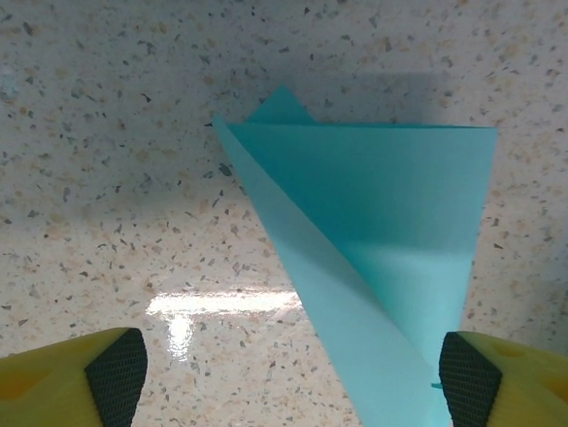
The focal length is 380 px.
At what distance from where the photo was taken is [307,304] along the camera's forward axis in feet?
0.465

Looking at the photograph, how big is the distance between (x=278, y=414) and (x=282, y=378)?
0.058 ft

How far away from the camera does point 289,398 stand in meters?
0.158

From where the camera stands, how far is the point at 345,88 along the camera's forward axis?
127 millimetres

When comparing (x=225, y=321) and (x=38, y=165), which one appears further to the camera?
(x=225, y=321)

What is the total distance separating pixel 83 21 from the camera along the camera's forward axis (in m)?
0.115

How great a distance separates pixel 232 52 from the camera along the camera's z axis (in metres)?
0.121

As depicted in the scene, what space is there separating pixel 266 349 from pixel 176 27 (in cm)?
12.0

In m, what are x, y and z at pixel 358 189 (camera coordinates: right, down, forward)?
(0.024, -0.008, 0.123)

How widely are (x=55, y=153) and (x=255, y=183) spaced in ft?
0.220

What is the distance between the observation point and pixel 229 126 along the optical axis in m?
0.125

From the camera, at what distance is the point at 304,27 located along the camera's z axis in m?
0.121

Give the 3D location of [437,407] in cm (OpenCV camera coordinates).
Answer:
(6.1, 7.6, 14.8)

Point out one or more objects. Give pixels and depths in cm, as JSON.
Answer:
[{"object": "plane", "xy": [384, 229], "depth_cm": 12.4}]

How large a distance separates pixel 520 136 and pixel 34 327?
19.3cm

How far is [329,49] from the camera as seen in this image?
0.123 m
